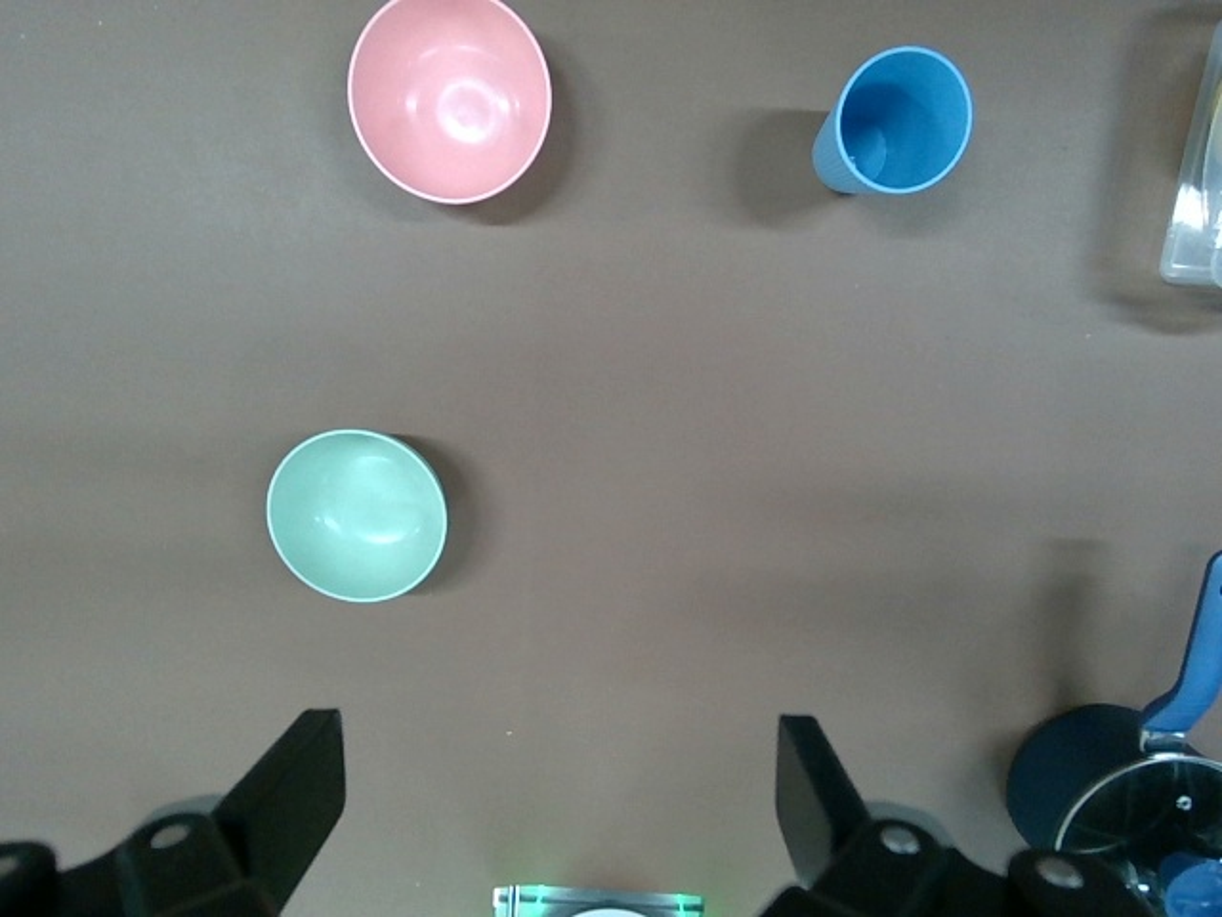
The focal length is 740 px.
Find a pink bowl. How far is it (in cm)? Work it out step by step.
Position in the image: (447, 75)
Opposite edges: (350, 102), (550, 102)
Apparent size = 550 - 350 = 200 px
True size ≈ 13.5 cm
Distance = focal length * true size / apparent size = 740 * 13.5 / 200 = 50.0 cm
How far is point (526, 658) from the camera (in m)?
0.64
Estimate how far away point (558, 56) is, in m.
0.53
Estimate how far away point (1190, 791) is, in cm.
56.5
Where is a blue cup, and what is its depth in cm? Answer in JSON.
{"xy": [898, 128], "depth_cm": 51.7}
